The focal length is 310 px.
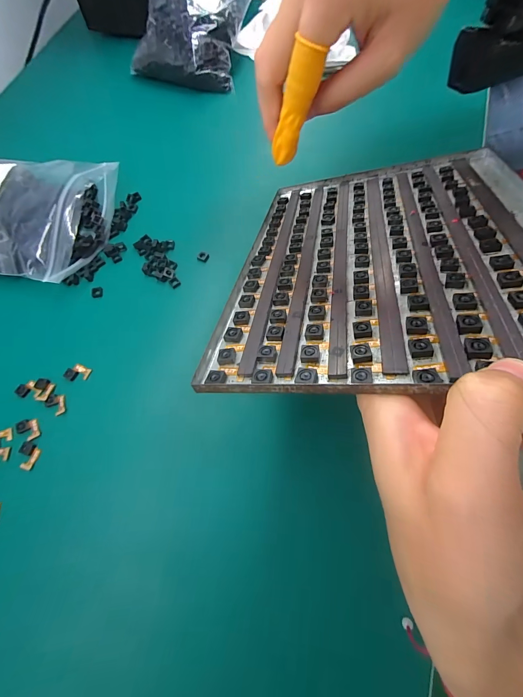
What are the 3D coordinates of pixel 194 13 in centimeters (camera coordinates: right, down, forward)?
(-7.4, -37.1, 34.5)

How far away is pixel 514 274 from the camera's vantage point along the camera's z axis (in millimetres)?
147

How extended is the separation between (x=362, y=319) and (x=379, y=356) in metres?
0.027

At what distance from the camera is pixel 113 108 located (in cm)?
39.9

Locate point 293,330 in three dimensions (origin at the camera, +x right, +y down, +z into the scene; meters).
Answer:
(0.017, -0.009, 0.164)

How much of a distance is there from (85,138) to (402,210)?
1.328 ft

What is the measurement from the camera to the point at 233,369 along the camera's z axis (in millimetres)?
159

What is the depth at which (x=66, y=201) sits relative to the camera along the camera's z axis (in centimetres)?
26.7

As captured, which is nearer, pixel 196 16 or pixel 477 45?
pixel 477 45

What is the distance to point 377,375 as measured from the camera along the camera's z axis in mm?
133

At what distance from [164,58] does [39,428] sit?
428mm

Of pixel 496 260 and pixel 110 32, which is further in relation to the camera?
pixel 110 32

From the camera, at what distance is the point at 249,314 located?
0.189 meters

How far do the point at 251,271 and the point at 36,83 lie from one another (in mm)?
458

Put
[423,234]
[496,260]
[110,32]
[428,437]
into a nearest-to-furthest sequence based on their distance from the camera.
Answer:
[428,437] → [496,260] → [423,234] → [110,32]

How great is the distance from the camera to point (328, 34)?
0.156 m

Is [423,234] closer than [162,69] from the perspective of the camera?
Yes

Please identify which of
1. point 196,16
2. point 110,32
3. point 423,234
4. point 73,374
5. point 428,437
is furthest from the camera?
point 110,32

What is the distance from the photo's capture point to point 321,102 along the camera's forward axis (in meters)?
0.190

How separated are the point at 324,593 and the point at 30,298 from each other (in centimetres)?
38.3

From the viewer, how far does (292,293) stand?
190mm

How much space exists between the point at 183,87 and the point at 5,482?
464mm

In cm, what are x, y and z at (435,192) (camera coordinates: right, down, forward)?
(13.0, -11.7, 23.4)
